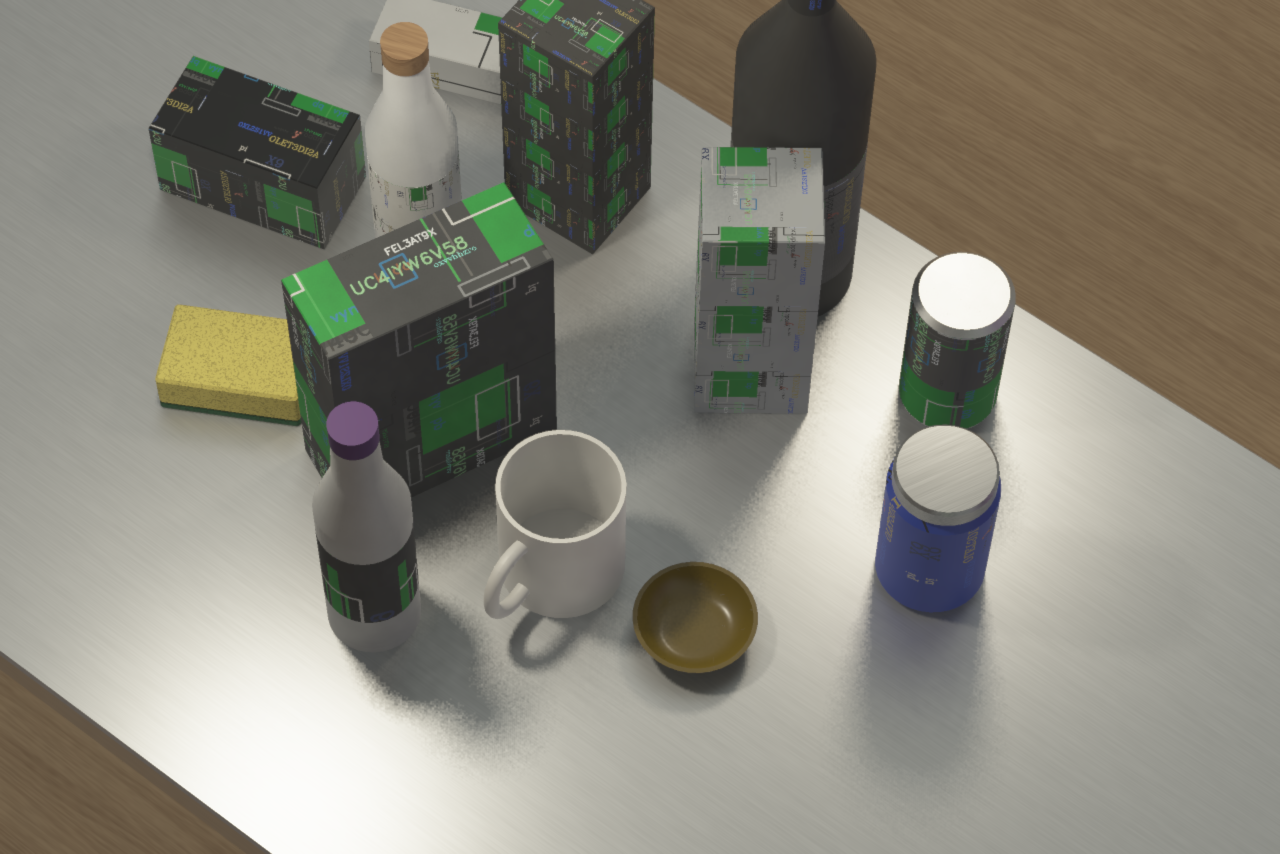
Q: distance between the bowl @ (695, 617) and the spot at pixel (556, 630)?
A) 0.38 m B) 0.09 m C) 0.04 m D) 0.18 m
B)
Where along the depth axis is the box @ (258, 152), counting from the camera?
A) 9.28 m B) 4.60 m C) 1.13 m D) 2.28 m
D)
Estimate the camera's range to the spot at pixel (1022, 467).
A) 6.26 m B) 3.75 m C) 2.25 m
C)
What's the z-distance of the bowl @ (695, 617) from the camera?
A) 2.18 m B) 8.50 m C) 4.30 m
A)
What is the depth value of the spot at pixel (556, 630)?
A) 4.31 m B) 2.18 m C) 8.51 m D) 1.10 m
B)
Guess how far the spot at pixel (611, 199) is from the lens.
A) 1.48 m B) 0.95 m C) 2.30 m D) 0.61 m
C)
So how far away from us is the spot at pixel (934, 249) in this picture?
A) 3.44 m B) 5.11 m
A)
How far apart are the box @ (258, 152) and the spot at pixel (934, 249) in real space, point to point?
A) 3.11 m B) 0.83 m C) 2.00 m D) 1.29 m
D)
